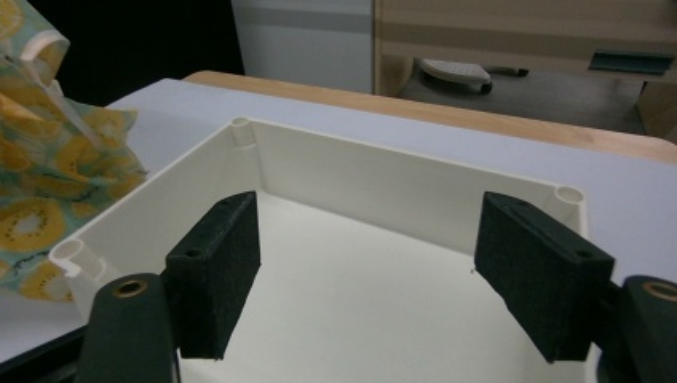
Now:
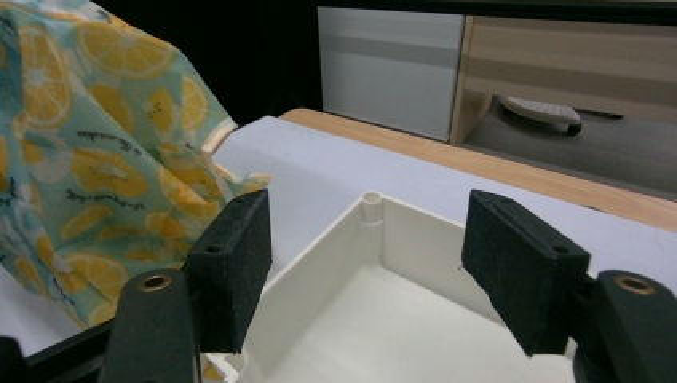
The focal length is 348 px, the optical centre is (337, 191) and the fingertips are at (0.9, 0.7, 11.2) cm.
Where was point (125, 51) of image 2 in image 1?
out of view
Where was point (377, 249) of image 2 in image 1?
[256, 175]
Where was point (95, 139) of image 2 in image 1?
out of view
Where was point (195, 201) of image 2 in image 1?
[26, 116]
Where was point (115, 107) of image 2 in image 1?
out of view
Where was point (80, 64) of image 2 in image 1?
out of view
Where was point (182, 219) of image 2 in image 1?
[19, 140]
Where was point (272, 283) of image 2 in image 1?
[127, 197]
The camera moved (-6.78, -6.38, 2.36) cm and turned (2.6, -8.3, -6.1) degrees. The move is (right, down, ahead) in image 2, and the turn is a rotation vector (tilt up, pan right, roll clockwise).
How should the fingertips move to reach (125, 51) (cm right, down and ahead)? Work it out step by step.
Same point in image 1: out of view, so can't triangulate
Depth ≈ 20.6 cm
Right of the camera ≈ -12.7 cm
Down from the camera ≈ -8.4 cm
Offset = (right, down, depth) - fingertips = (-12.7, -8.4, 20.6) - (0.9, 0.7, 11.2) = (-13.6, -9.1, 9.4) cm
Between the fingers? no
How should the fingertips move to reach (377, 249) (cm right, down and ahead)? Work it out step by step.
Same point in image 1: (256, 175)
Lens distortion: small
Without the rotation = (256, 175) rotated by (-2.6, 8.3, 6.1) degrees = (309, 185)
Parallax in x = 309 - 377 = -68 px
Pixels from centre = 309 - 337 = -28 px
Depth = (focal length * move right - pixels from centre * move ahead) / parallax = (348 * (-6.78) - (-28) * 2.36) / (-68) = (-2359.44 - (-66.08)) / (-68) = -2293.36 / (-68) = 33.7 cm
Right of the camera = (x - centre x) * depth / focal length = (377 - 337) * 33.7 / 348 = 3.9 cm
Down from the camera = (y - centre y) * depth / focal length = (249 - 191) * 33.7 / 348 = 5.6 cm
Offset = (right, down, depth) - fingertips = (3.9, 5.6, 33.7) - (0.9, 0.7, 11.2) = (3.0, 4.9, 22.5) cm
Between the fingers? no
